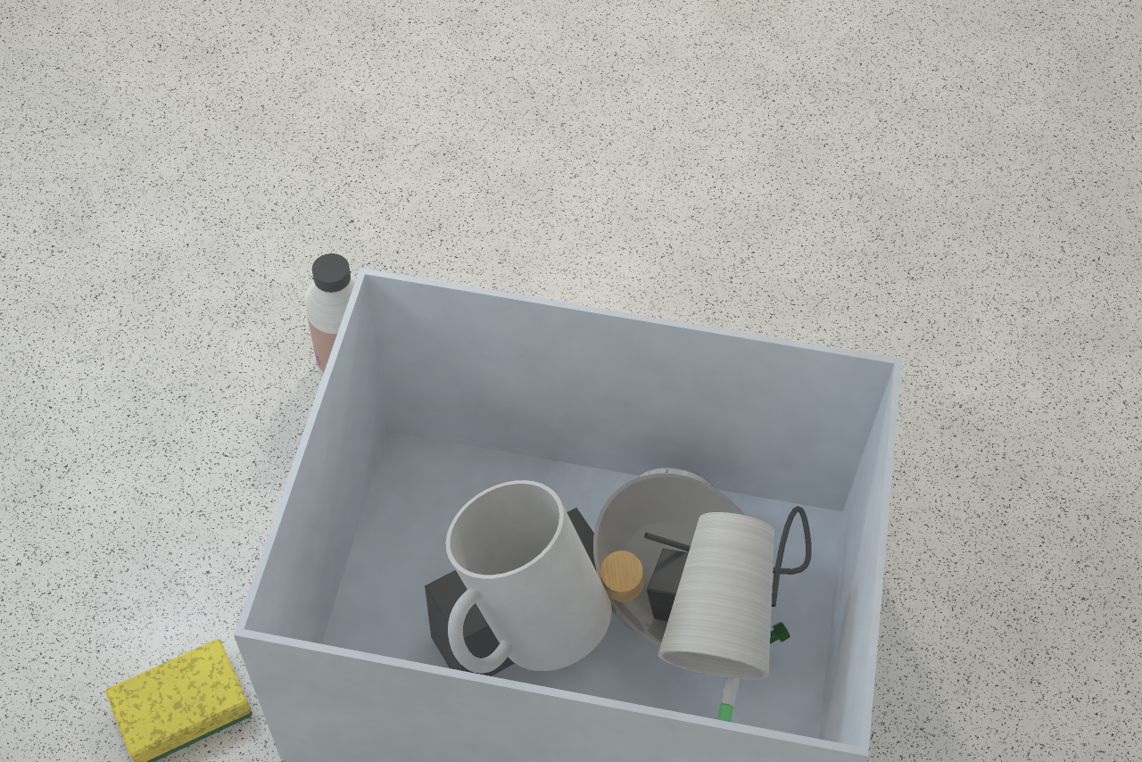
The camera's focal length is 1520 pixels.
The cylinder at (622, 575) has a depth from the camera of 107.2 cm.
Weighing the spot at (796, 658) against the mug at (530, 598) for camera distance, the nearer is the mug at (530, 598).
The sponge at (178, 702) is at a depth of 113.5 cm.
